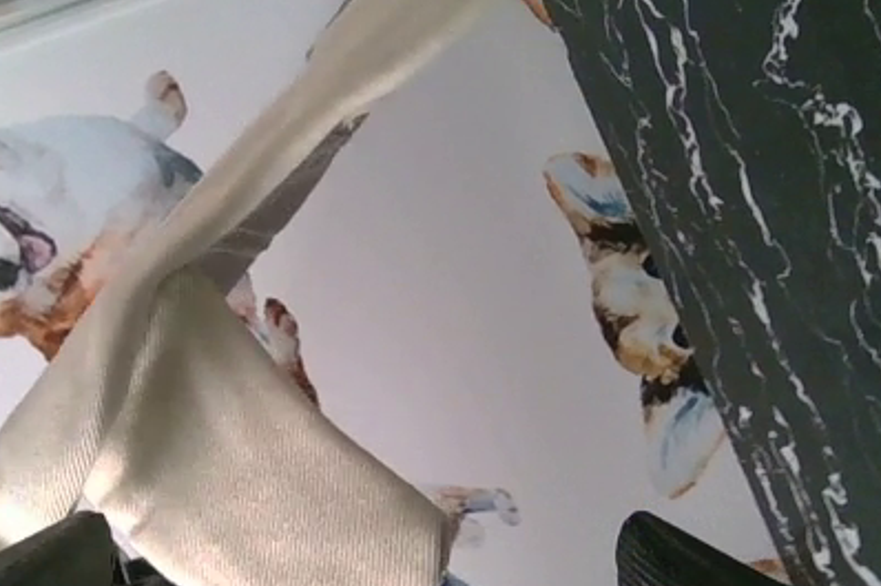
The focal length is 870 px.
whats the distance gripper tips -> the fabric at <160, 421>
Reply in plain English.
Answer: The fabric at <160, 421> lies roughly 3.9 centimeters from the fingertips.
